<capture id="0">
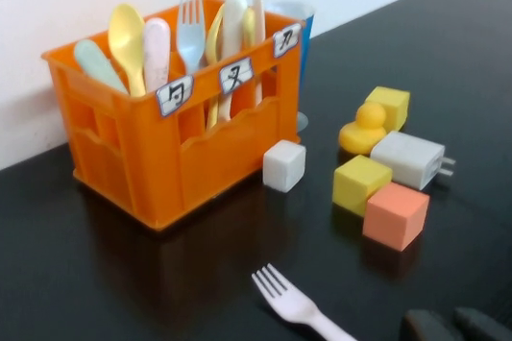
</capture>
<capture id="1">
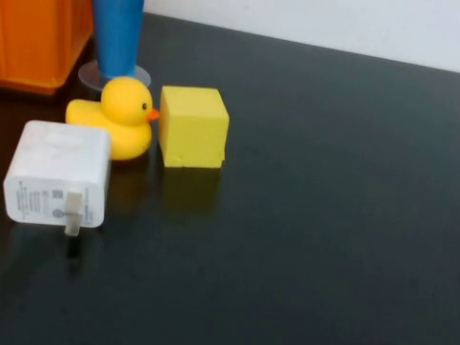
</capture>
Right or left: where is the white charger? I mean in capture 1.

left

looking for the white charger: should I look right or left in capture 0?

right

